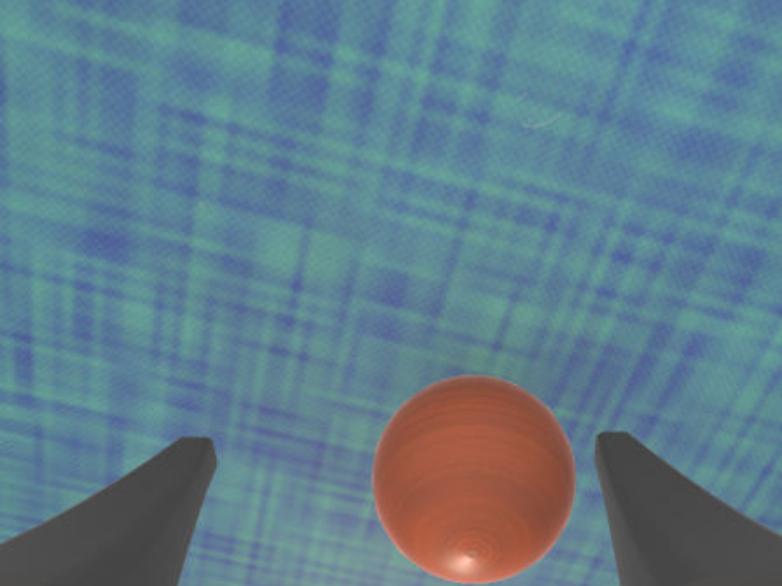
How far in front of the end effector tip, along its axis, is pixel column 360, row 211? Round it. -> 3 centimeters or so.
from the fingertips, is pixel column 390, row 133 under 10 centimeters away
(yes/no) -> Yes
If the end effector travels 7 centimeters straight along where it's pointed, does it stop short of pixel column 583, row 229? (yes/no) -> No
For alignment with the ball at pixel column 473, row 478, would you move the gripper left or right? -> Right, that's it.
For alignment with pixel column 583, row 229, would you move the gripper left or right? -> Hmm, right.
